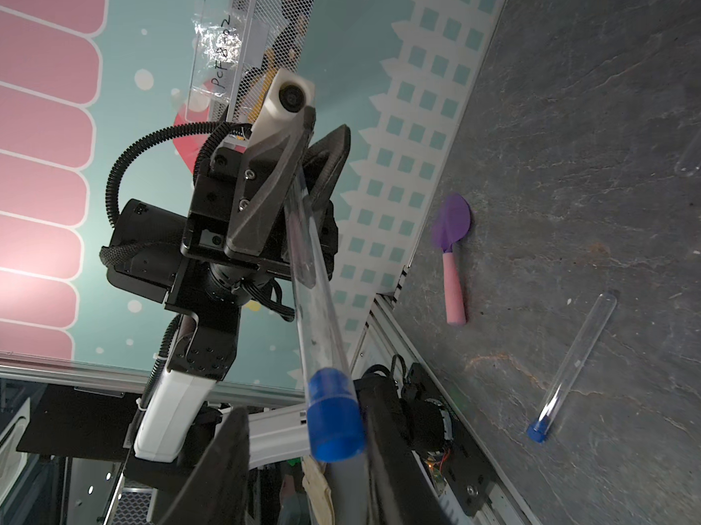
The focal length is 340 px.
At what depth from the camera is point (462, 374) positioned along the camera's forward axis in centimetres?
51.9

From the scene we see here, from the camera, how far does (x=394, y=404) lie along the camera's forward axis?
0.473 meters

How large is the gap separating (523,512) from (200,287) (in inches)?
16.11

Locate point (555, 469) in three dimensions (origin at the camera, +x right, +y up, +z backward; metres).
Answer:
(0.202, -0.194, -0.384)

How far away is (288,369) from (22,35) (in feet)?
2.533

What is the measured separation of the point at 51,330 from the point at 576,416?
33.98 inches

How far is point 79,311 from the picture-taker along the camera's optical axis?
24.26 inches

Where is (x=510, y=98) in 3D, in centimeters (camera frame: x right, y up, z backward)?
(23.4, 23.0, -52.7)

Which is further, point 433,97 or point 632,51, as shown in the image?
point 433,97

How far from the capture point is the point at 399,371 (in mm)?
655

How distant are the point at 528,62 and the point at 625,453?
45.5 centimetres

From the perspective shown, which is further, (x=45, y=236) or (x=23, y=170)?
(x=45, y=236)

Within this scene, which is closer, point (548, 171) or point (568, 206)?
point (568, 206)

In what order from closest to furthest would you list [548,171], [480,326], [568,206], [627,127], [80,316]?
[627,127] → [568,206] → [548,171] → [480,326] → [80,316]

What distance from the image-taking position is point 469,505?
1.508 feet

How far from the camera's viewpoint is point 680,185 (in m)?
0.330

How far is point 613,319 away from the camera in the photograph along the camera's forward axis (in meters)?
0.360

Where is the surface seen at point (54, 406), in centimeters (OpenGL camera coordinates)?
(-67.3, -30.6, -69.1)

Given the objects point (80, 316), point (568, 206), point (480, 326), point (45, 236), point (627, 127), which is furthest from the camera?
point (80, 316)

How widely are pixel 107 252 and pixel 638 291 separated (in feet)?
1.498

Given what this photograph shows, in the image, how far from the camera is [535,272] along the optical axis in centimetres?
44.2

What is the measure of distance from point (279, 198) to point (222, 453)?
0.126 meters

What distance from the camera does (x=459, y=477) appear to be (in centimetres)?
48.0
